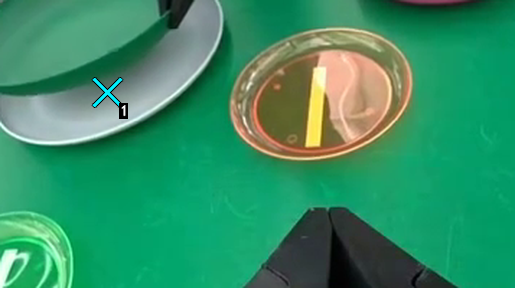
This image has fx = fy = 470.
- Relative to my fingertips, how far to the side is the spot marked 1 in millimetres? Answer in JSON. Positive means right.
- {"right_mm": -194}
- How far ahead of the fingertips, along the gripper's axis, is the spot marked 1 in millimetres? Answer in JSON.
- {"value_mm": 379}
